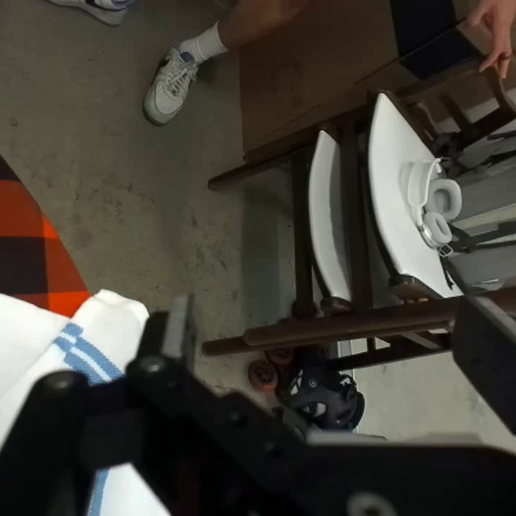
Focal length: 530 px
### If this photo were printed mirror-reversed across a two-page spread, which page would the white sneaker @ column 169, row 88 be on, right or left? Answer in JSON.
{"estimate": "right"}

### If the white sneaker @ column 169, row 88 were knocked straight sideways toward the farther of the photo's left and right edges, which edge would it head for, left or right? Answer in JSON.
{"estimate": "right"}

